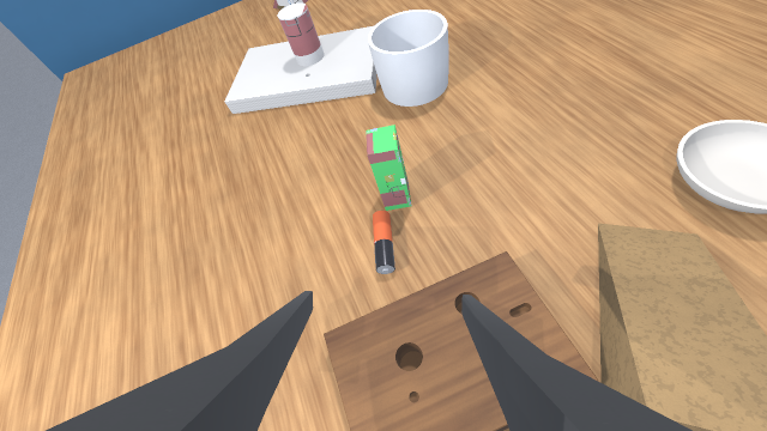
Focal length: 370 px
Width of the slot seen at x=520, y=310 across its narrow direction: 0.6 cm
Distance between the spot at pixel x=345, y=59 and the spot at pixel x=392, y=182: 21.7 cm
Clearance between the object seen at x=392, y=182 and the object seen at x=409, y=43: 10.1 cm
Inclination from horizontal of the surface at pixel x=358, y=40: 0°
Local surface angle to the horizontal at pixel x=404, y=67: 89°
